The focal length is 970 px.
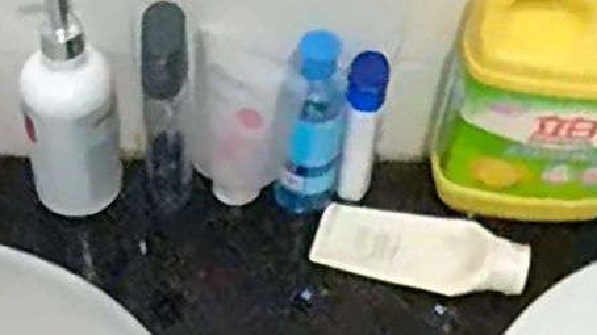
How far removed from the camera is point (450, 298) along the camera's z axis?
72.7 cm

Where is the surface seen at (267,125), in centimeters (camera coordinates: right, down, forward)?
(-2.3, -3.1, 71.8)

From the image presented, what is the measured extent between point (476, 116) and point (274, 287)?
0.679 ft

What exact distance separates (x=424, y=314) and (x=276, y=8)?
251 millimetres

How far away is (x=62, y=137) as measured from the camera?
0.687 metres

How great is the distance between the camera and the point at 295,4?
0.682 metres

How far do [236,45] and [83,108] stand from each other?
120 millimetres

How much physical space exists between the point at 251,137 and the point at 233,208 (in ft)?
0.236

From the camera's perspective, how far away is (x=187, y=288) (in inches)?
30.43

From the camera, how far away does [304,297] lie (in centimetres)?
75.5

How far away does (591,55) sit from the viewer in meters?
0.657

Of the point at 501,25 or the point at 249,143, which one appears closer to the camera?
the point at 501,25

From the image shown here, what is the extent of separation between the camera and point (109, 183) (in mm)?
742

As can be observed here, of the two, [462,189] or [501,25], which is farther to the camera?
[462,189]

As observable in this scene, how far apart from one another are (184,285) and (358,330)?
5.59 inches

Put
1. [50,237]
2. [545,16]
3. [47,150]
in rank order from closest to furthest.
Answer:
[545,16] → [47,150] → [50,237]

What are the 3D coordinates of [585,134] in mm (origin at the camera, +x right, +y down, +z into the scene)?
(202, -24, 694)

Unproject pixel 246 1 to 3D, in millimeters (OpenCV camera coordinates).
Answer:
(-38, -120, 697)

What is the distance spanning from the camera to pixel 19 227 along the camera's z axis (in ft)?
2.548

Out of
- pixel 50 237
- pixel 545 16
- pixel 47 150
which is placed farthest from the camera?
pixel 50 237

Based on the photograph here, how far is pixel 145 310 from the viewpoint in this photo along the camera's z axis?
0.773m

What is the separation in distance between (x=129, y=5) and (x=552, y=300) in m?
0.382
